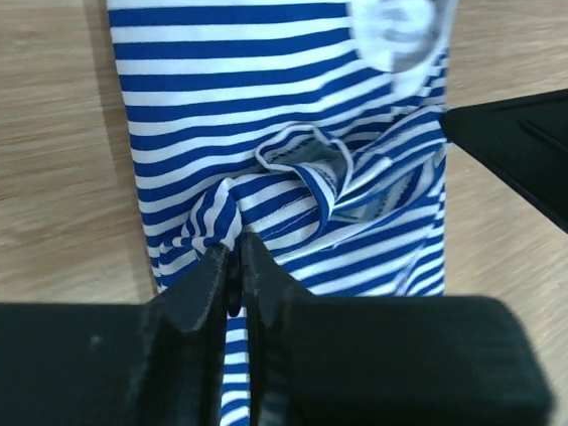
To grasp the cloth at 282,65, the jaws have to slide right.
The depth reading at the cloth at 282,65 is 150mm.
